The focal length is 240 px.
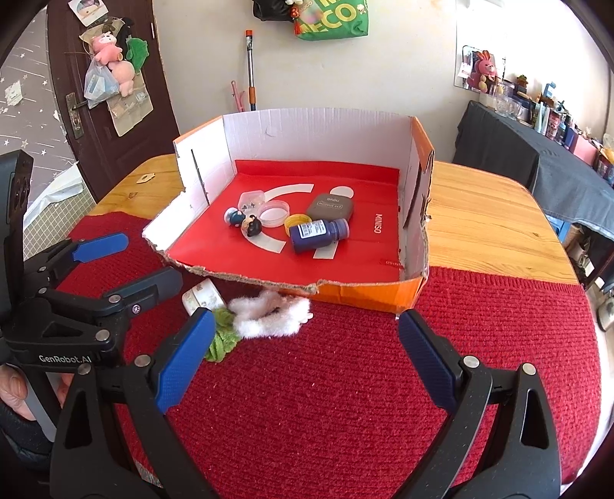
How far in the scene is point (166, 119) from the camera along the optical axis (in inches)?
50.09

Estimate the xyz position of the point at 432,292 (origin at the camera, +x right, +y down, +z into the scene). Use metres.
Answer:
(0.120, 0.045, 0.197)

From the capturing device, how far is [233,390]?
15.3cm

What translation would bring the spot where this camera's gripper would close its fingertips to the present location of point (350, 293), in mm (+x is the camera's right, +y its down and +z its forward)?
(30, -4, 29)

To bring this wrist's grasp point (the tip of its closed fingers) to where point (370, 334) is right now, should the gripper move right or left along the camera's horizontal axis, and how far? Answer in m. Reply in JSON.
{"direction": "right", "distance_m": 0.052}

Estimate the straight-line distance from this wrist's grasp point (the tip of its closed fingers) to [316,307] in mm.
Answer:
75

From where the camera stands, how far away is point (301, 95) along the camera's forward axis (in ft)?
3.541

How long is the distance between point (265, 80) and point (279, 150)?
105.6 centimetres

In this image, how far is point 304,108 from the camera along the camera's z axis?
0.927 feet

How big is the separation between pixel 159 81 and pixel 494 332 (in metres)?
1.908

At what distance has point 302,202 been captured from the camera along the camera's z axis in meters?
0.309

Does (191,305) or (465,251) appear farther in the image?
(465,251)

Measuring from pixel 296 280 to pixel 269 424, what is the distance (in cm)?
12.9

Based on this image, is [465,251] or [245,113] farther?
[245,113]

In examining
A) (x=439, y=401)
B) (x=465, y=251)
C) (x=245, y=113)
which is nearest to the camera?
(x=439, y=401)

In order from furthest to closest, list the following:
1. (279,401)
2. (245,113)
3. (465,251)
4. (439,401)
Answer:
(245,113) > (465,251) > (279,401) > (439,401)

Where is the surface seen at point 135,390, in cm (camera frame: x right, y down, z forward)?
(-5.2, 4.5, 4.9)

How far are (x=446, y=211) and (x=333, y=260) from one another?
0.189 metres

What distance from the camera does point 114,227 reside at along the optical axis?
328 mm

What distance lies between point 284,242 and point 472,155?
111.4 centimetres

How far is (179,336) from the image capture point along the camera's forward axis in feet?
0.267

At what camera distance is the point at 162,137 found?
4.234 feet

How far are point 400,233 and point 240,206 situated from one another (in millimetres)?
200

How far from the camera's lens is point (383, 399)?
0.139 m

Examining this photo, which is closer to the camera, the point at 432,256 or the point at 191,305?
the point at 191,305

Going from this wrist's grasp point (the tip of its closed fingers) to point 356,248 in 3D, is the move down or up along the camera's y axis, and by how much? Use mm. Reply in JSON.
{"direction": "up", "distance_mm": 33}

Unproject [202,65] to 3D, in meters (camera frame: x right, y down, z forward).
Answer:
(-0.630, -1.102, 1.041)
